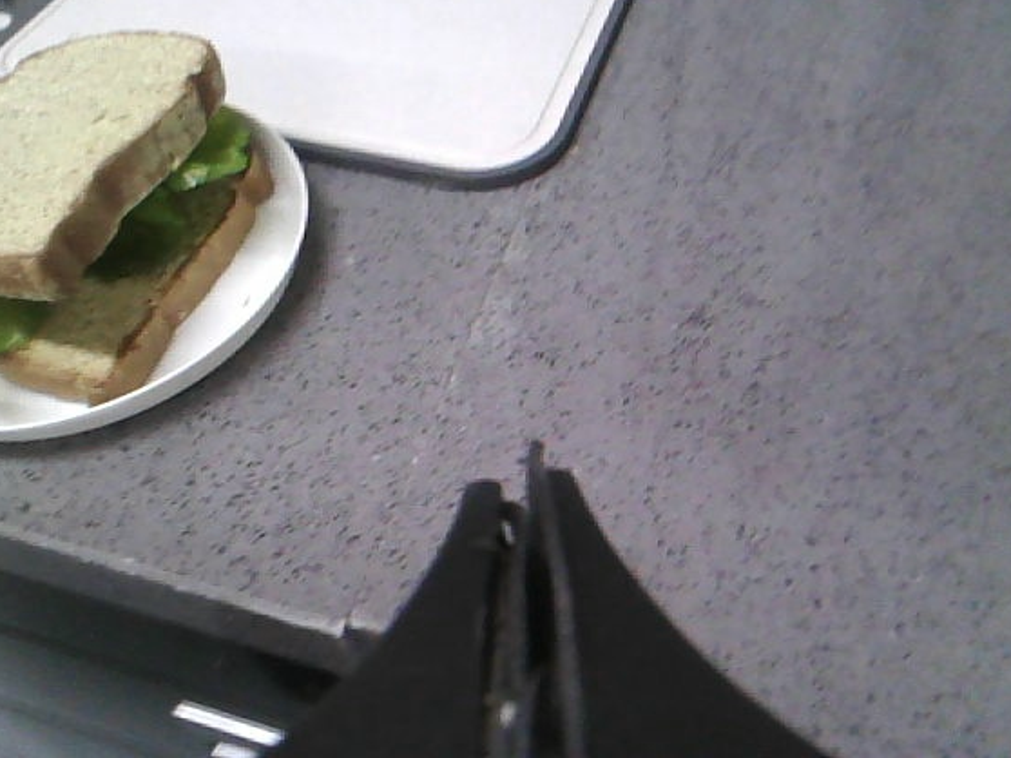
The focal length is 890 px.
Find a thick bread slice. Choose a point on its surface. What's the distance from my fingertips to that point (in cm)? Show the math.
Where the fingertips would meet: pixel (528, 546), depth ~ 11.7 cm
Thick bread slice: pixel (105, 336), depth ~ 32.5 cm
Forward = object depth - fingertip depth = 32.5 - 11.7 = 20.8 cm
Right of the fingertips ~ -14.8 cm
Down from the fingertips ~ -1.9 cm
Total distance = sqrt(forward**2 + right**2 + down**2) = sqrt(20.8**2 + (-14.8)**2 + (-1.9)**2) = 25.6 cm
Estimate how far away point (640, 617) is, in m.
0.080
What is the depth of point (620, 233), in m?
0.380
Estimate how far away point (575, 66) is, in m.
0.446
